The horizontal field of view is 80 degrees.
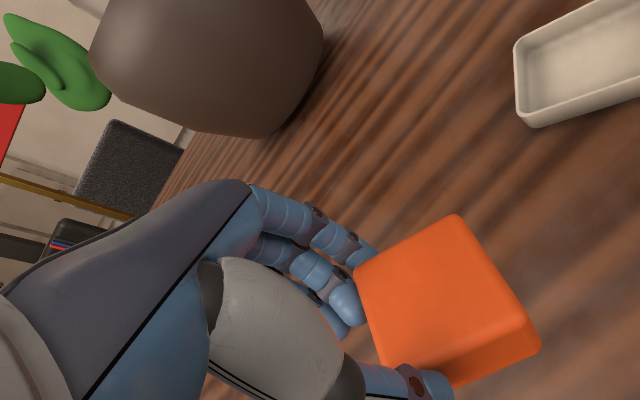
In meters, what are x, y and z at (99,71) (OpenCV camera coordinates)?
(-0.298, -0.174, 0.512)

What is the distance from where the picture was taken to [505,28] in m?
0.359

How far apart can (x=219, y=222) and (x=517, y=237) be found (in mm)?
253

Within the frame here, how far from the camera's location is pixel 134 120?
3.264 meters

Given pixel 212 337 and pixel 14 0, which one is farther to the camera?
pixel 14 0

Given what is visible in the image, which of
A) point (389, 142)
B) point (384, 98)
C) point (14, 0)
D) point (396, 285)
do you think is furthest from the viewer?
point (14, 0)

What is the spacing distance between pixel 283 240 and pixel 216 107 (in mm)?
435

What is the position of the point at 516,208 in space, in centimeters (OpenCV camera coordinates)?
(15.0, 0.6, 28.9)

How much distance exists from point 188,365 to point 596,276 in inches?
10.13

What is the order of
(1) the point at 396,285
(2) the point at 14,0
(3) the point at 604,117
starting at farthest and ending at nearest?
(2) the point at 14,0 → (3) the point at 604,117 → (1) the point at 396,285

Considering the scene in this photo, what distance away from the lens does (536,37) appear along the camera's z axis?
1.011 feet

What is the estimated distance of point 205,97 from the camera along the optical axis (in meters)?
0.523

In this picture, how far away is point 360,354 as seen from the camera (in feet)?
1.160

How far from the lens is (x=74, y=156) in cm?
327.1

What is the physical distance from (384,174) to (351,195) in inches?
2.02

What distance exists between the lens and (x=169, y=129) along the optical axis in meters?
3.401

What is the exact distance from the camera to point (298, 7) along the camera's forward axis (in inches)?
21.73

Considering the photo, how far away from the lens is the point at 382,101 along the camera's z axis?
46.7cm

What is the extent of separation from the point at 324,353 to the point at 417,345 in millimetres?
53

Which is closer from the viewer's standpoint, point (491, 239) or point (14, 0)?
point (491, 239)

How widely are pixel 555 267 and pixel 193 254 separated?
25.6 centimetres

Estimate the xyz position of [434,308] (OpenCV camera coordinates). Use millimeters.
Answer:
(39, 37, 129)

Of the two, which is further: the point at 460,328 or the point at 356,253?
the point at 356,253
